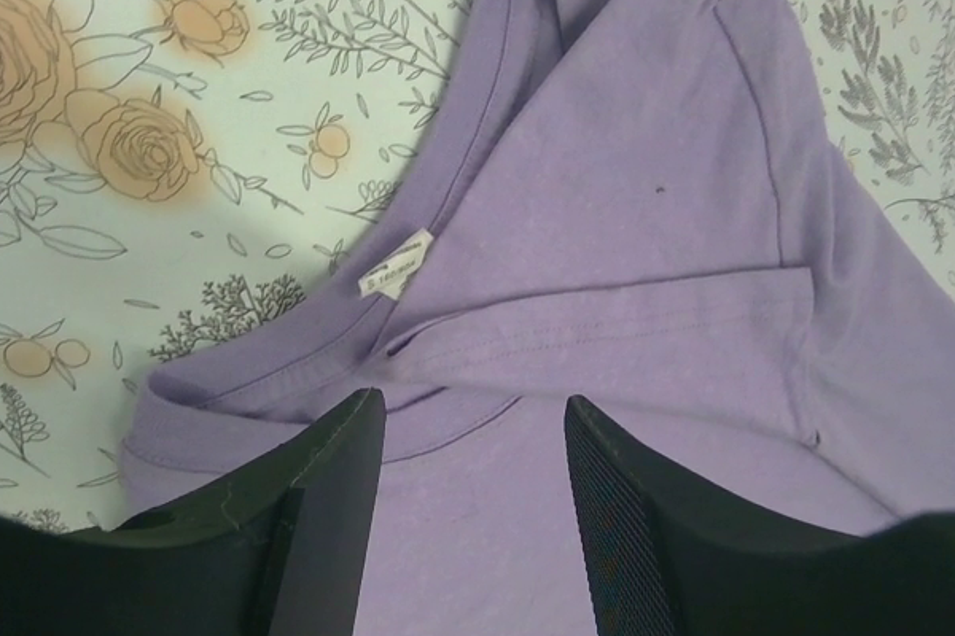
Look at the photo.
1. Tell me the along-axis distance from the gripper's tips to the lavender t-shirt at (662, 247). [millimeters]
approximately 100 mm
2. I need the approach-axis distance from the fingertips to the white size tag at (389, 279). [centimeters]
approximately 5 cm
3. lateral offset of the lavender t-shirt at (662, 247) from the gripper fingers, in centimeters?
7 cm right
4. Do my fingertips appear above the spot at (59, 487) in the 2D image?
yes
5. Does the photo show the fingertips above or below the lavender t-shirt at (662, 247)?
below
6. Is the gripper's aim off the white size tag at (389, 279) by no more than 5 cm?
yes
